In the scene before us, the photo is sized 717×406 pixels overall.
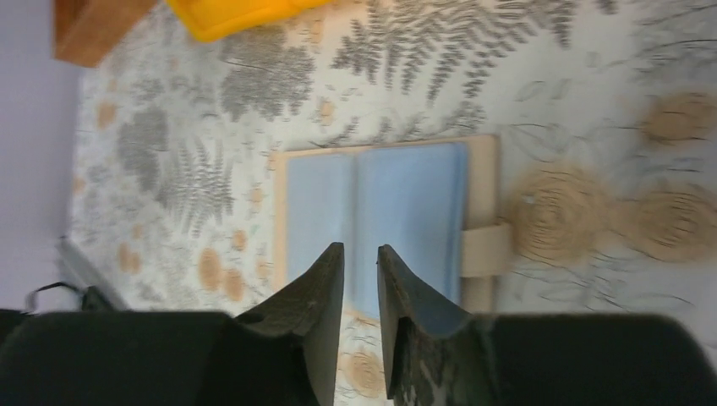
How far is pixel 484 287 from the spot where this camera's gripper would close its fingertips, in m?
0.069

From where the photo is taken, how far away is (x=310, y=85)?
0.254 metres

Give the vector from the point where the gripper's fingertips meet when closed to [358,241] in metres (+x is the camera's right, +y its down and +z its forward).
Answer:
(-0.001, 0.002, 0.069)

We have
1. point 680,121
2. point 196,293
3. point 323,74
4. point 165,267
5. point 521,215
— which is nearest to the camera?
point 680,121

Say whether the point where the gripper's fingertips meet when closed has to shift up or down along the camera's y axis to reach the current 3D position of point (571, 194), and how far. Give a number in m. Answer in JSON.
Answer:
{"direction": "up", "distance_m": 0.024}

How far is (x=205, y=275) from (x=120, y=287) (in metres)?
0.219

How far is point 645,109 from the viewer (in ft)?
0.456

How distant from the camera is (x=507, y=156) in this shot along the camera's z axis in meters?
0.171

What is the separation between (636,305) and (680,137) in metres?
0.065

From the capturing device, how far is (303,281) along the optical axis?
10.2 cm

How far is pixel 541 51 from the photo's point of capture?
0.162 meters

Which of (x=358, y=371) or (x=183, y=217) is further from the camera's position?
(x=183, y=217)

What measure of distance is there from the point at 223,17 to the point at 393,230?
19.3cm

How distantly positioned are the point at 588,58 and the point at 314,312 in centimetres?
15.2

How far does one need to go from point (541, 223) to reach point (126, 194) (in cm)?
48.8

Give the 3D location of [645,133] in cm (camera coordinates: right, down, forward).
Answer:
(10.9, -2.8, 13.9)

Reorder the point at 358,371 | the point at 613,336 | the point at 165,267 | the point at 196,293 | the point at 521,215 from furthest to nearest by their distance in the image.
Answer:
the point at 165,267
the point at 196,293
the point at 358,371
the point at 521,215
the point at 613,336

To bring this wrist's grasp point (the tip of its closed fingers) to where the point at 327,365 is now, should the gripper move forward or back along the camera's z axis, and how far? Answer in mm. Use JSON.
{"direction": "back", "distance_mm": 58}

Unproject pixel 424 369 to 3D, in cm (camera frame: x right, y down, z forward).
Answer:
(0.9, 2.3, 5.1)

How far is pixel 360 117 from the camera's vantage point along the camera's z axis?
0.226 m

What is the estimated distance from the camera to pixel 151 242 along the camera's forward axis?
41.4 cm

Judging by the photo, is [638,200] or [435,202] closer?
[638,200]

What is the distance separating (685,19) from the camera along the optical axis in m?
0.132

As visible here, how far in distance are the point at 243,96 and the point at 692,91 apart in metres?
0.284

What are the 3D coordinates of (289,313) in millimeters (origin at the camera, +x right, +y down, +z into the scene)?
(-15, 23, 78)

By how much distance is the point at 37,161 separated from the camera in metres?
0.607

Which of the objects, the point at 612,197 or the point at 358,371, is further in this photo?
the point at 358,371
